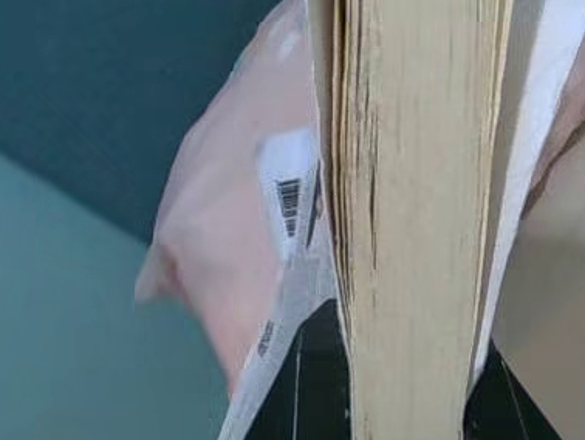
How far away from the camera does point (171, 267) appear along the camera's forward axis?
59.1cm

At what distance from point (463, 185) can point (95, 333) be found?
90.6cm

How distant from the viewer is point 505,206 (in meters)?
0.077

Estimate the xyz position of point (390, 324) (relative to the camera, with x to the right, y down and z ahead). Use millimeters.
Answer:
(11, 12, 72)

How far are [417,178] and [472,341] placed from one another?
0.066 ft

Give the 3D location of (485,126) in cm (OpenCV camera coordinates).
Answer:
(2.3, -1.1, 7.5)

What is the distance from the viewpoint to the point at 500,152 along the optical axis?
7.9 centimetres

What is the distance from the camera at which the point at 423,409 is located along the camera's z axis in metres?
0.071

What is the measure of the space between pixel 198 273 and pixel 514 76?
432 millimetres

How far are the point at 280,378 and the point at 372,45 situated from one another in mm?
42

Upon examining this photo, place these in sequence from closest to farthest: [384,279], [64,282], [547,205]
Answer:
[384,279] < [547,205] < [64,282]

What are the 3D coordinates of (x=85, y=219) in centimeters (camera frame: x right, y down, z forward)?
(-27.6, 0.0, 86.3)

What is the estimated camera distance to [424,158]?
2.93 inches

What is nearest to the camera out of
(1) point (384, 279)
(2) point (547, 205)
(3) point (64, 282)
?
(1) point (384, 279)

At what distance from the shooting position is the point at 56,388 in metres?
0.915

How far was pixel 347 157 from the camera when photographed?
7.6cm

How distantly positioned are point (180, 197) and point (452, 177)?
1.599 feet

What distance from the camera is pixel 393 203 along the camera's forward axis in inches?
2.91

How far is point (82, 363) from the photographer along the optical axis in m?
0.918

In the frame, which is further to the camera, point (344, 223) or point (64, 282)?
point (64, 282)

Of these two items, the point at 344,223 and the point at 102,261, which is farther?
the point at 102,261

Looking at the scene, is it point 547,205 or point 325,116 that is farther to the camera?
point 547,205
